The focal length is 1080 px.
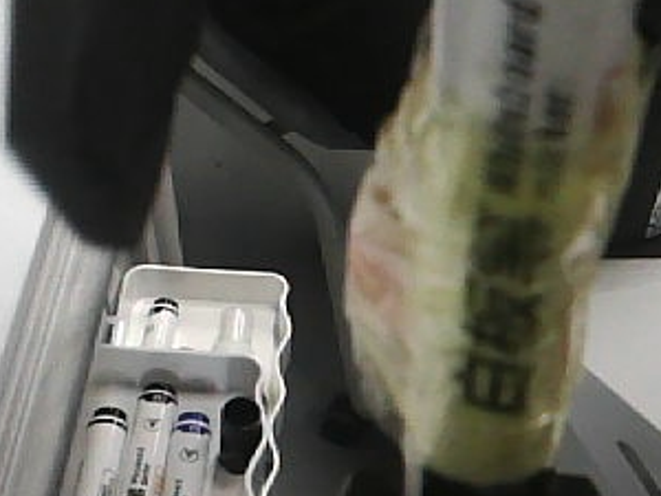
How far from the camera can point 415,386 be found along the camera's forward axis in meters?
0.09

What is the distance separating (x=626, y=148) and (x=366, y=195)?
0.02 meters

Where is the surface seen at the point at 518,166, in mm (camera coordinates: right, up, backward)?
(14, 6, -78)

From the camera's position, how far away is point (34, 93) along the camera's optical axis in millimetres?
84

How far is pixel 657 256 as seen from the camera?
0.43 m

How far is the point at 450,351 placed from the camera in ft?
0.28

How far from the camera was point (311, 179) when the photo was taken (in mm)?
1100

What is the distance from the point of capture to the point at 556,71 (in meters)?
0.07

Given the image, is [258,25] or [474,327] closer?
[474,327]

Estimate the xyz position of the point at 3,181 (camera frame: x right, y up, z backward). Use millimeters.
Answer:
(-81, 17, -286)

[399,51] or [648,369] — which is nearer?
[648,369]

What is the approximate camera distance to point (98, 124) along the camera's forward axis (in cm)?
8.4

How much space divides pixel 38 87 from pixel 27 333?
19.0 centimetres

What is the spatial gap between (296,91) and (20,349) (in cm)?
78.8

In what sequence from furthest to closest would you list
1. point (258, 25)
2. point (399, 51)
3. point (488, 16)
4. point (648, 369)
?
point (258, 25) → point (399, 51) → point (648, 369) → point (488, 16)

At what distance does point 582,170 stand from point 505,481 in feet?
0.10

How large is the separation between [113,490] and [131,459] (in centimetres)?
1.4

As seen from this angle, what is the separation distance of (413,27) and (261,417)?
1.693 ft

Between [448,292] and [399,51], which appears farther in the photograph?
[399,51]

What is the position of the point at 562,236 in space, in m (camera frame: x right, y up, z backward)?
(0.018, 0.001, -0.081)

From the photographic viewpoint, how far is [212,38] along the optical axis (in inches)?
43.23

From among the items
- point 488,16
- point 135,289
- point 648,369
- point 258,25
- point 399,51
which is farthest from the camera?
point 258,25

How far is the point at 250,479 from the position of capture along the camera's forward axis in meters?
0.42
